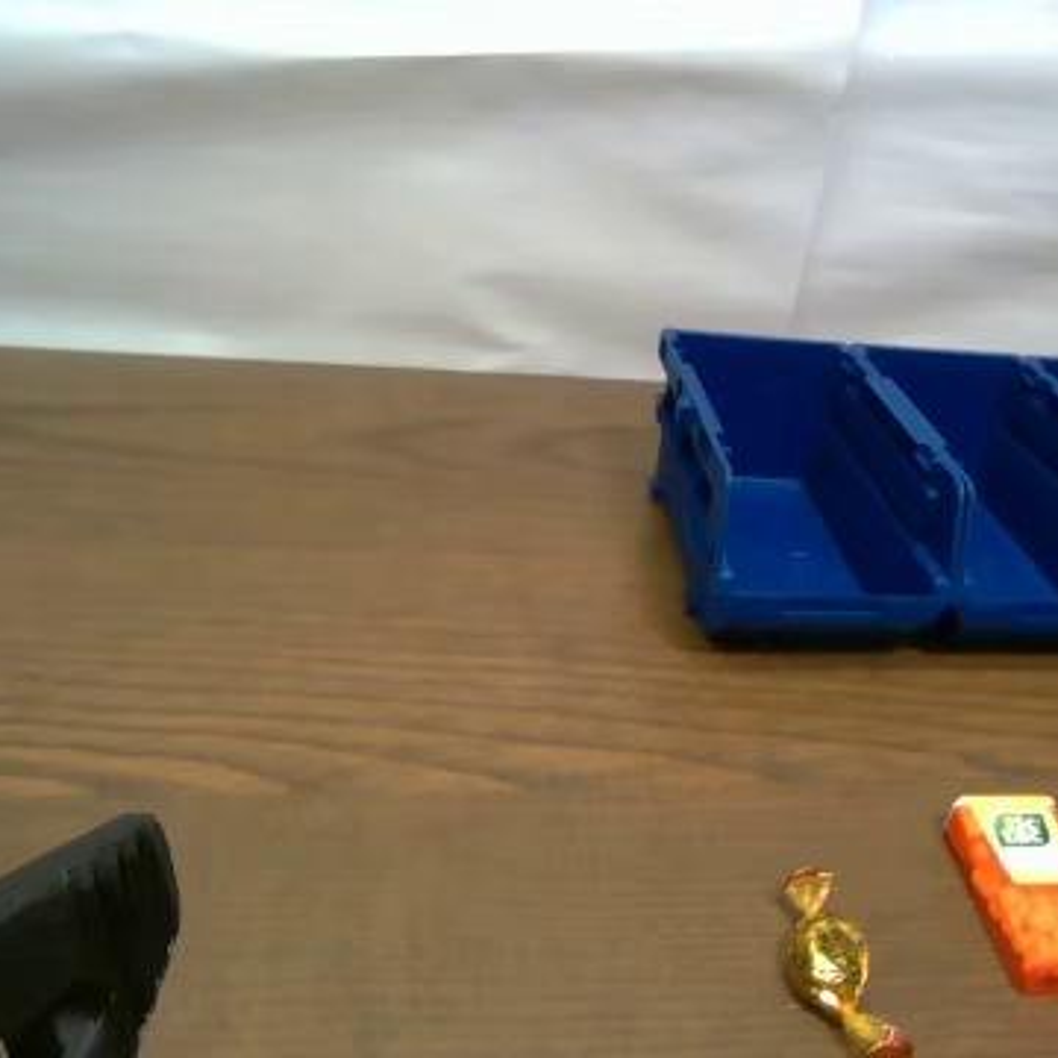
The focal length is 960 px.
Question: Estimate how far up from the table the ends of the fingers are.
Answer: 16.8 centimeters

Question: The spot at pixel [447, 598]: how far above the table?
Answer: 0.0 centimeters

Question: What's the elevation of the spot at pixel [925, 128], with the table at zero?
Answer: 17.3 centimeters

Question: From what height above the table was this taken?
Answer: 24.9 centimeters

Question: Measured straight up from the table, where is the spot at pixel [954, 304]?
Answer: 7.0 centimeters

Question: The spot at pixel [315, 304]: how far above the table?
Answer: 4.0 centimeters

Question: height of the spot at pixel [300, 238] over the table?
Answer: 8.0 centimeters

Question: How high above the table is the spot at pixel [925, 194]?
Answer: 13.7 centimeters

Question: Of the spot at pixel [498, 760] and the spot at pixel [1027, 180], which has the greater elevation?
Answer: the spot at pixel [1027, 180]

